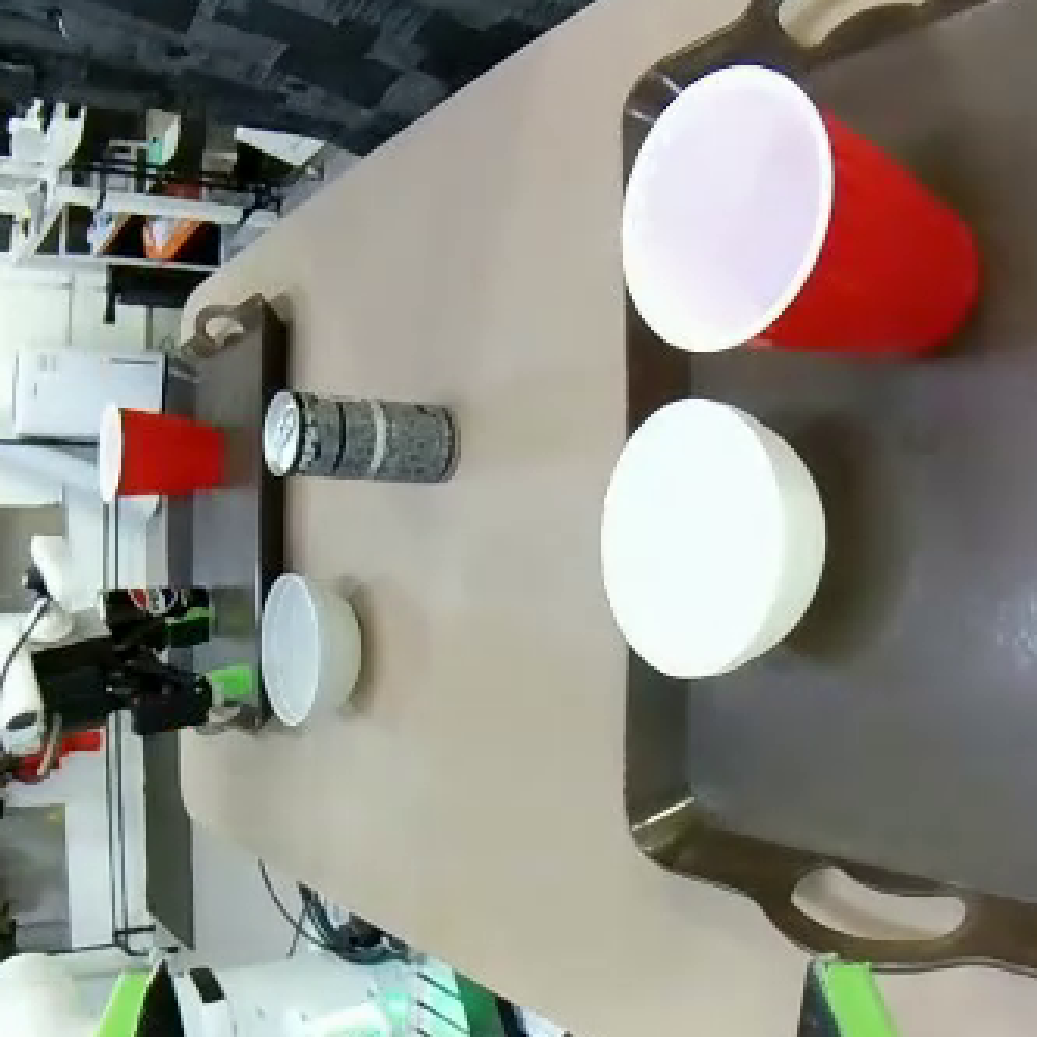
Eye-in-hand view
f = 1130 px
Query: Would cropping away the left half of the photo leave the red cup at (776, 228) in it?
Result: yes
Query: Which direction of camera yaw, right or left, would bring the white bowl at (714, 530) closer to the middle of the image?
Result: right
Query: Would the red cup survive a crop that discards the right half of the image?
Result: no
